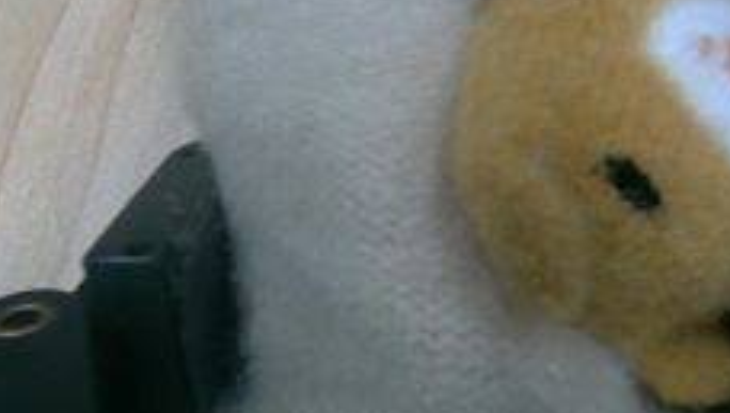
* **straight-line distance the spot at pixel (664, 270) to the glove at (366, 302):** 31 millimeters
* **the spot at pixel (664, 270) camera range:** 67 millimeters
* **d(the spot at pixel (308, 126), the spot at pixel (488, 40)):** 23 millimeters
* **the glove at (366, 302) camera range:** 75 millimeters
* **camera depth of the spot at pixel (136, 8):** 132 millimeters
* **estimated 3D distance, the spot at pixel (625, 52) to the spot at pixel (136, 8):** 96 millimeters
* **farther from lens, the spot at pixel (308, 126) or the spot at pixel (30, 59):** the spot at pixel (30, 59)
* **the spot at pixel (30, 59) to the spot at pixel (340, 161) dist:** 79 millimeters
